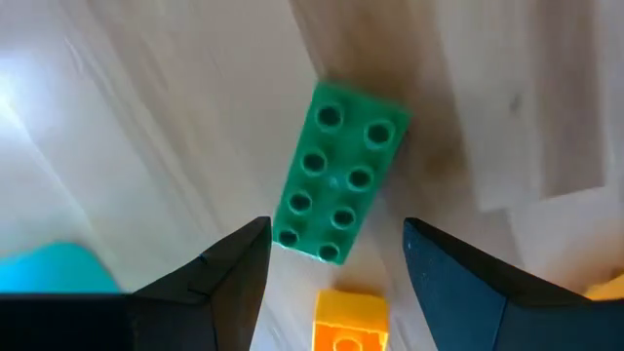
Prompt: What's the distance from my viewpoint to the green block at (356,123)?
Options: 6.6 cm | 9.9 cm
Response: 9.9 cm

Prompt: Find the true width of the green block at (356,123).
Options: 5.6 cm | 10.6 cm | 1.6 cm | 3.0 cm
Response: 3.0 cm

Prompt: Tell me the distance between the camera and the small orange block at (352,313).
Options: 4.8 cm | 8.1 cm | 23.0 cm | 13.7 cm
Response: 13.7 cm

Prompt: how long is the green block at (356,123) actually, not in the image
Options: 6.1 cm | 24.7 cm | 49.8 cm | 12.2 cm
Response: 6.1 cm

